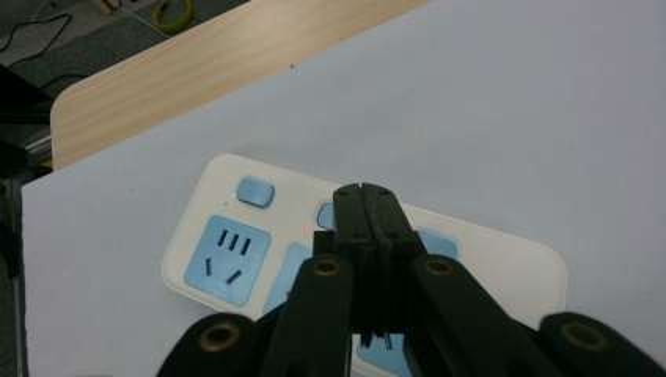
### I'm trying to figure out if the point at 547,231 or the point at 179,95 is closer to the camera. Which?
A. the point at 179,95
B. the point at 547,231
B. the point at 547,231

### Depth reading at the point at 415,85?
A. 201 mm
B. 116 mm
A. 201 mm

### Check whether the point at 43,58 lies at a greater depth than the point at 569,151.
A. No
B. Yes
B. Yes

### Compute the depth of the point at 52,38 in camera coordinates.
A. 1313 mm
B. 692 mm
A. 1313 mm

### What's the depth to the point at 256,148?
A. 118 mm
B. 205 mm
B. 205 mm

